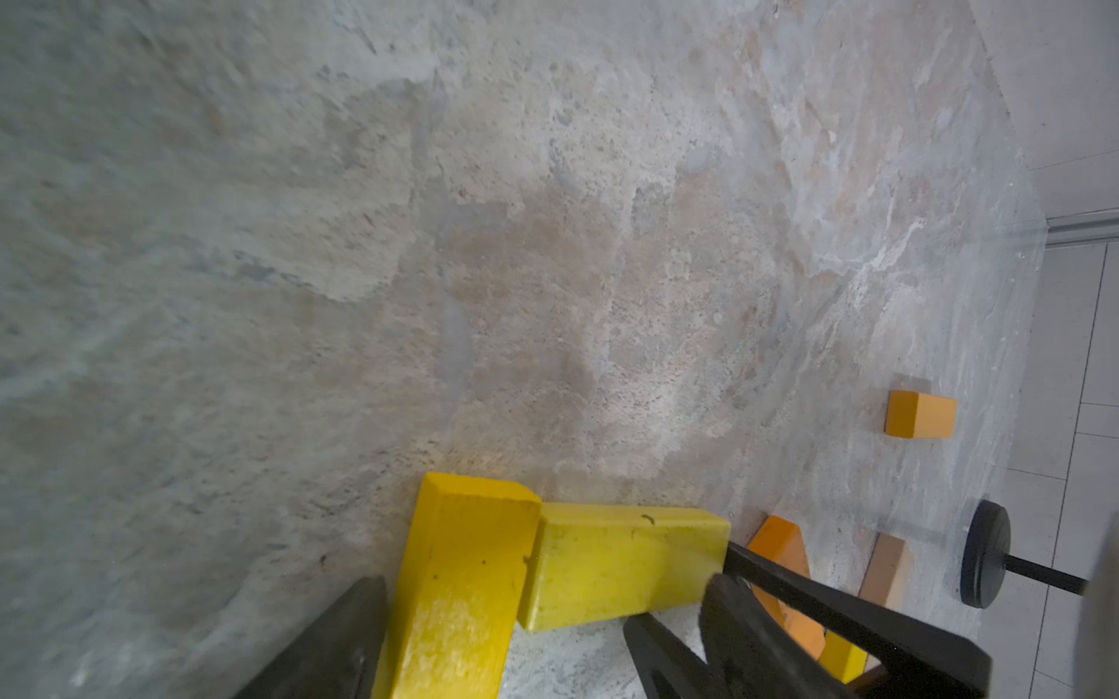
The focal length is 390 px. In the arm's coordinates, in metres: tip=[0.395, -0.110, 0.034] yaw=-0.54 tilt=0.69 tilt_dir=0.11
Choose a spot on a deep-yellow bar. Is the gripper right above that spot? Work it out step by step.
Deep-yellow bar: pixel (454, 581)
Where the gripper would land: (537, 582)
Error right in the picture ≈ -0.020 m
Error up in the picture ≈ 0.007 m
Picture right, in the arm's axes = (cos(yaw), sin(yaw)) = (cos(-0.54), sin(-0.54)) = (0.858, -0.514)
Picture up, in the arm's axes = (-sin(yaw), cos(yaw)) = (0.514, 0.858)
Move = error right · picture right + error up · picture up = -0.020 · (0.858, -0.514) + 0.007 · (0.514, 0.858) = (-0.014, 0.016) m
New position = tip + move = (0.395, -0.110) + (-0.014, 0.016) = (0.381, -0.094) m
Length of the move = √((-0.014)² + 0.016²) = 0.021 m
Lined up (within 0.02 m)? 0.021 ≥ 0.02, so no
